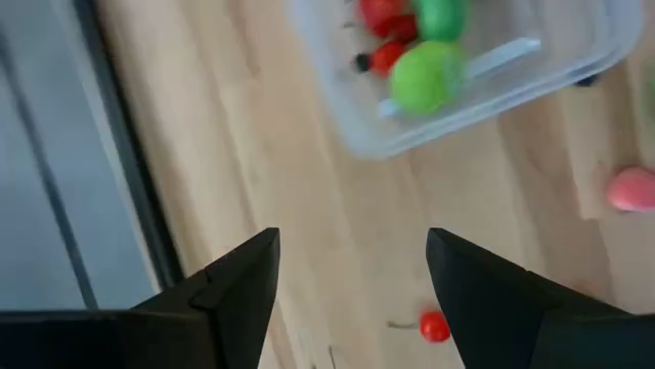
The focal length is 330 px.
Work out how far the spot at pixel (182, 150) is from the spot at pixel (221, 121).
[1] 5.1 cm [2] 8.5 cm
1
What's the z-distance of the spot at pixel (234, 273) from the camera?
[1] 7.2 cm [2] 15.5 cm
1
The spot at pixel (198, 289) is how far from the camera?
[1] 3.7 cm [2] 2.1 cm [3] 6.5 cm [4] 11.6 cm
3
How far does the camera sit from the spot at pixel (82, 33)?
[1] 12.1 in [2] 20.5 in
1
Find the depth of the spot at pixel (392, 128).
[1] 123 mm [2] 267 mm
2
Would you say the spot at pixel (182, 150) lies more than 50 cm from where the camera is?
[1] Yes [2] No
2
